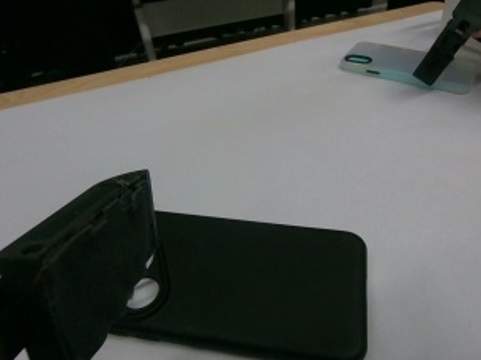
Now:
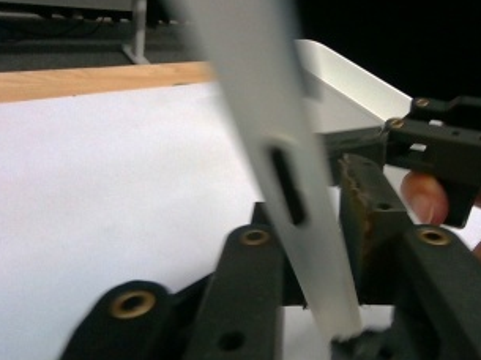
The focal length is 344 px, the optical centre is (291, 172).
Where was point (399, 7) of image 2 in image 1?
out of view
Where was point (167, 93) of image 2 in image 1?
[358, 33]
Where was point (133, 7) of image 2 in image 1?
[284, 9]
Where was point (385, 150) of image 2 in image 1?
moved
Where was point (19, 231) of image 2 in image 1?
[298, 110]
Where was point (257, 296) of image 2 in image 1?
on the gripper
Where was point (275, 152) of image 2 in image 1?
moved
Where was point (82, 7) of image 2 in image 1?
[246, 19]
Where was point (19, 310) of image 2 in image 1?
[317, 145]
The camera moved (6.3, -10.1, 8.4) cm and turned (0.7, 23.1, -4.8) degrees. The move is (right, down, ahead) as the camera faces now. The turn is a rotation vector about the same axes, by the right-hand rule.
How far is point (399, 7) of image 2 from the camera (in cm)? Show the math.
Same point in image 1: out of view, so can't triangulate
Depth by eye ≈ 100.4 cm
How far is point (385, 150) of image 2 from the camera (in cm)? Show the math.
Same point in image 1: it moved, so can't triangulate
Depth by eye ≈ 14.4 cm
